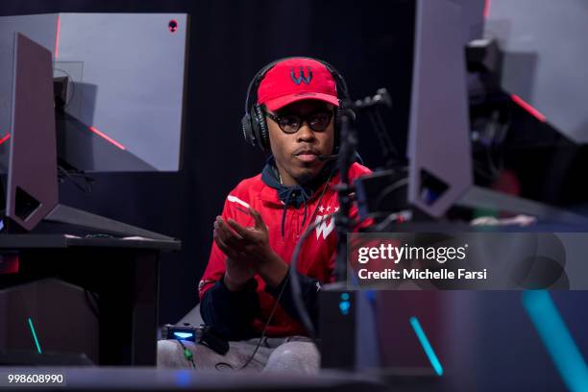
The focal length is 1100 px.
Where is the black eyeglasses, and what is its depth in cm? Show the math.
Position in the image: (299, 120)
Edges: (269, 117), (330, 120)
Apparent size = √((330 − 269)² + (120 − 117)²) = 61 px
Real size ≈ 13.9 cm
Distance from the camera = focal length × real size ÷ apparent size = 1100 × 13.9 ÷ 61 = 250.7 cm
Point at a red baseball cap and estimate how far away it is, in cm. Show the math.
Position in the image: (297, 84)
Edges: (257, 88), (333, 80)
Apparent size = √((333 − 257)² + (88 − 80)²) = 76 px
Real size ≈ 17.6 cm
Distance from the camera = focal length × real size ÷ apparent size = 1100 × 17.6 ÷ 76 = 254.7 cm
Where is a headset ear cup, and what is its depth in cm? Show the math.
Position in the image: (261, 128)
Edges: (256, 104), (265, 150)
Apparent size = √((265 − 256)² + (150 − 104)²) = 47 px
Real size ≈ 11.1 cm
Distance from the camera = focal length × real size ÷ apparent size = 1100 × 11.1 ÷ 47 = 259.8 cm
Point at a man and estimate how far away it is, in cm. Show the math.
Position in the image: (277, 225)
Edges: (245, 366), (311, 61)
Apparent size = √((311 − 245)² + (366 − 61)²) = 312 px
Real size ≈ 71.4 cm
Distance from the camera = focal length × real size ÷ apparent size = 1100 × 71.4 ÷ 312 = 251.7 cm
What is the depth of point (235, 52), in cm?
321.0
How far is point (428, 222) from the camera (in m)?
1.736
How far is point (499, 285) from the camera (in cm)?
174.5
